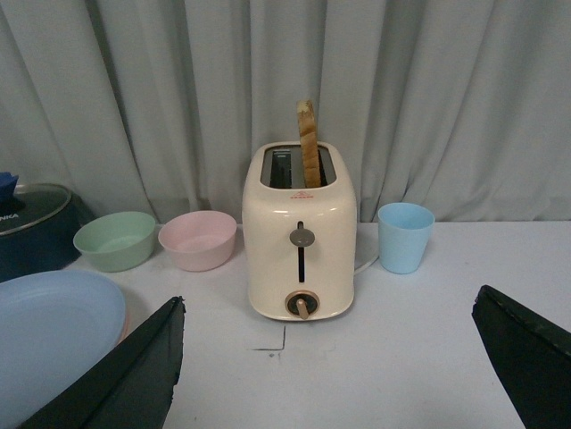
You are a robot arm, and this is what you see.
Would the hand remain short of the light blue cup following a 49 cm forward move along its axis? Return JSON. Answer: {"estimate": false}
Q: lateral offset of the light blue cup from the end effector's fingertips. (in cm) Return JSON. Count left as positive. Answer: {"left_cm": -13.8}
